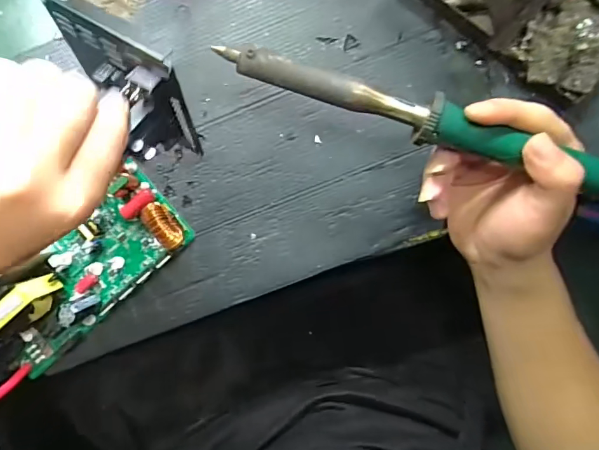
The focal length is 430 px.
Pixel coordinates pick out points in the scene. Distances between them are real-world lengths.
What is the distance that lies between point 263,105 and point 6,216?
0.21 meters

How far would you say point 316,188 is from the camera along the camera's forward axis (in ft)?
1.16

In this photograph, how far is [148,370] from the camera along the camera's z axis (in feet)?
1.69

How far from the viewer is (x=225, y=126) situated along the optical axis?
34.6cm

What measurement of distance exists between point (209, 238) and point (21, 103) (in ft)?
0.61

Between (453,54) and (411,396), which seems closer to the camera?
(453,54)

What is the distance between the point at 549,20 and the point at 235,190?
26.5cm

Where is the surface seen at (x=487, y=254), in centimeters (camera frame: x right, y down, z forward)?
(12.8, 2.0, 31.6)

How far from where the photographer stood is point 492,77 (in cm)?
35.3

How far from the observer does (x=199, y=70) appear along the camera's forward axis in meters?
0.34

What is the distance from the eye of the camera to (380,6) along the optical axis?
34.6cm

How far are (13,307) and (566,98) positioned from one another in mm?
431

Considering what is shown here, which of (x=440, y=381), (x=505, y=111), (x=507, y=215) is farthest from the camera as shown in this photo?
(x=440, y=381)

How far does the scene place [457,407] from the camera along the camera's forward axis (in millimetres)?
445

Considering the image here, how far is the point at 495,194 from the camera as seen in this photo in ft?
1.05

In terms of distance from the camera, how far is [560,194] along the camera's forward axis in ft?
0.87

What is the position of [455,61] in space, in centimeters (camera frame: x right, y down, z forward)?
(12.0, -12.8, 35.3)

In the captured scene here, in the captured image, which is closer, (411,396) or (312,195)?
(312,195)

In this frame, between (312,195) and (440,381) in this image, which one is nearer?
(312,195)

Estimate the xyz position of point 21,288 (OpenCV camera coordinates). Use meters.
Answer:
(-0.203, 0.046, 0.293)

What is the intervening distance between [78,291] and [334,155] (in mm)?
234

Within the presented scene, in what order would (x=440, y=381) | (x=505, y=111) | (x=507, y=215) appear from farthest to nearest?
(x=440, y=381) → (x=507, y=215) → (x=505, y=111)

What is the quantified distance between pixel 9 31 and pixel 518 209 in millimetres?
407
